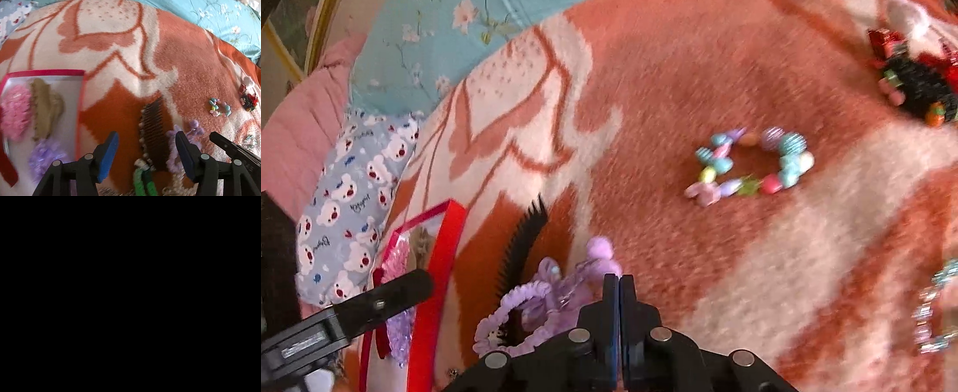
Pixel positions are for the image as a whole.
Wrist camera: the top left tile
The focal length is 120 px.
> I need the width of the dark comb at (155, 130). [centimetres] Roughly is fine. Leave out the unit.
4
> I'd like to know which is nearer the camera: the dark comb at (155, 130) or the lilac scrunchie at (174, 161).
lilac scrunchie
